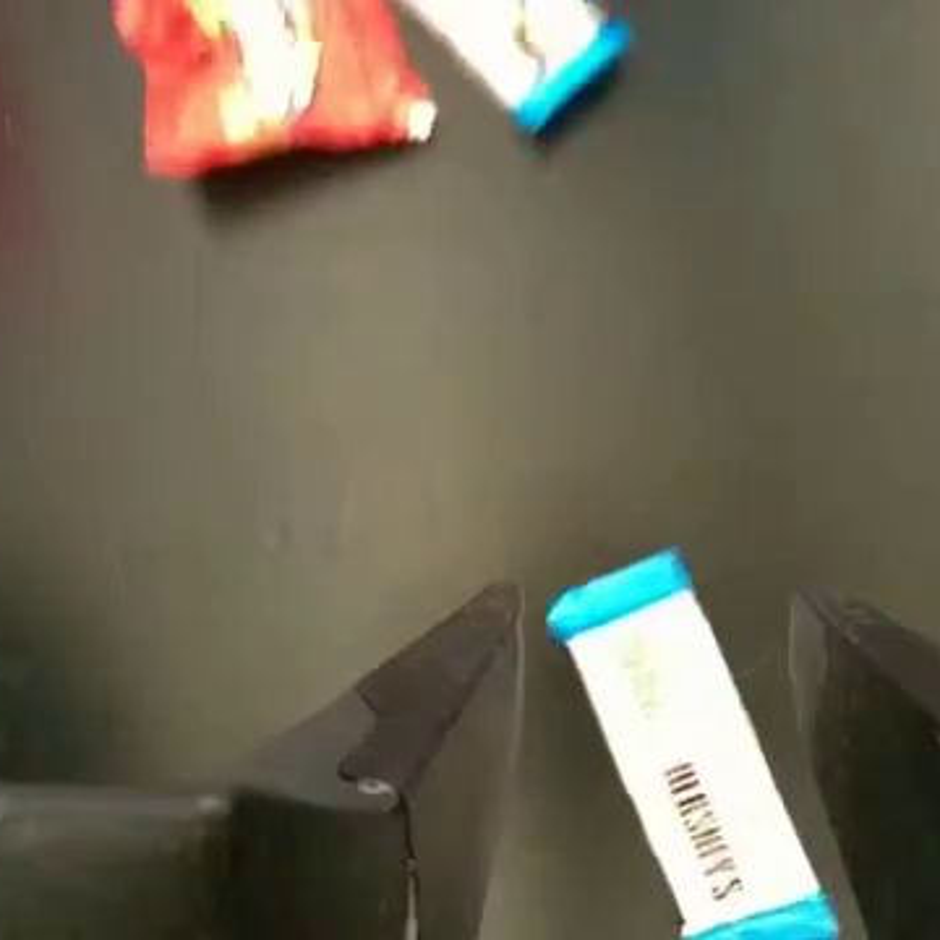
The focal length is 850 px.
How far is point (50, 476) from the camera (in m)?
0.21
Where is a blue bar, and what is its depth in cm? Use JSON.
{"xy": [654, 578], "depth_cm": 20.3}
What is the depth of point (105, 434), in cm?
21.5
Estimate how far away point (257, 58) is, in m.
0.21
